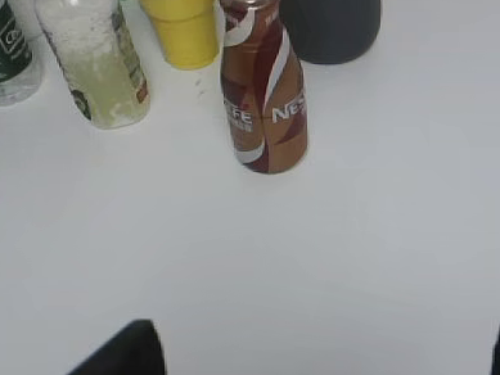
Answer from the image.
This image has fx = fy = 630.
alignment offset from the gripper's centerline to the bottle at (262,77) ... left by 37 mm / up by 0 mm
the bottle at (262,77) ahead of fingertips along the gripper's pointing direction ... 297 mm
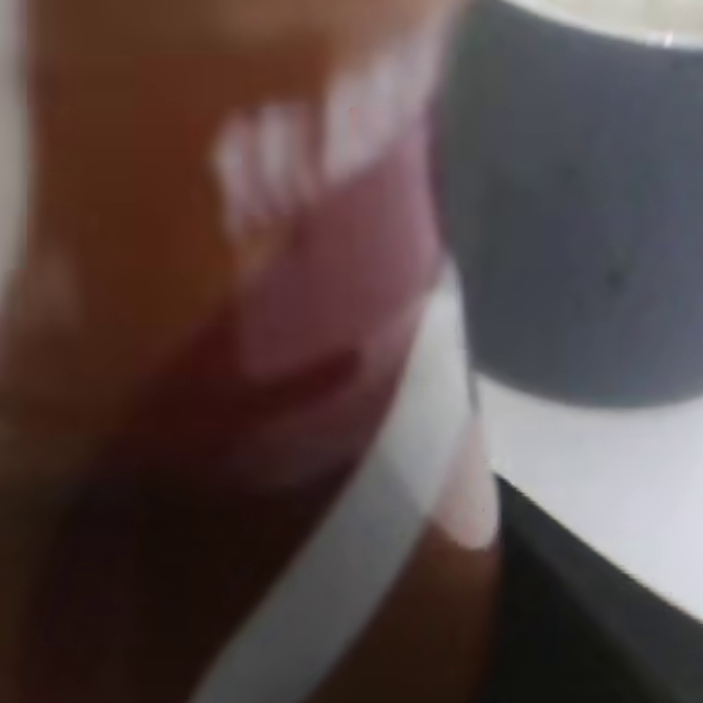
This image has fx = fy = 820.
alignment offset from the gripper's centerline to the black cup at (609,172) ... right by 64 mm / up by 46 mm
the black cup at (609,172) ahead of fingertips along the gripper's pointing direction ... 40 mm
